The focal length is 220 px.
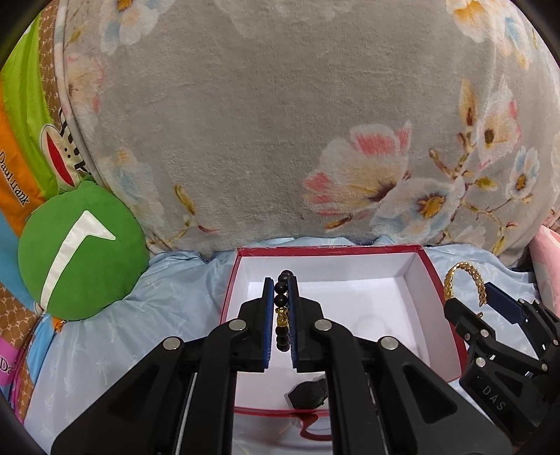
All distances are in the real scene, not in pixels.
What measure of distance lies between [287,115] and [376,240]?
0.311 m

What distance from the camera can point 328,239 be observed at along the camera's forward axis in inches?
16.97

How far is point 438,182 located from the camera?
31.6 cm

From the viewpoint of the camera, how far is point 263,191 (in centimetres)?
36.4

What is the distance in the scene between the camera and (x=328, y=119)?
267 mm

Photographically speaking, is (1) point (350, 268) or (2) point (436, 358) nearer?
(2) point (436, 358)

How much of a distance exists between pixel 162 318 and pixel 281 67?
45.0cm

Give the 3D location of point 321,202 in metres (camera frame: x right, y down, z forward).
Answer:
(0.073, -0.043, 0.375)

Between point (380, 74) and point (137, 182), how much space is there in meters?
0.457

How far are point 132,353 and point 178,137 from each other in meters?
0.380

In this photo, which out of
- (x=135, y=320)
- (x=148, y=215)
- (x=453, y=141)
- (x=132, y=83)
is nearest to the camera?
(x=132, y=83)

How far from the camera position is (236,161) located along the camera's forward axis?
32.3 centimetres

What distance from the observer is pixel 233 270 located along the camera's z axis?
12.48 inches

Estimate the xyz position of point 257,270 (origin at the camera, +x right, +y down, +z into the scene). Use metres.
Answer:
(-0.040, 0.077, 0.379)

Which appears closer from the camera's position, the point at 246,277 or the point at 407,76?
the point at 407,76

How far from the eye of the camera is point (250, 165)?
329 mm

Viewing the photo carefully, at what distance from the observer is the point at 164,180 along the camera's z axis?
13.65 inches
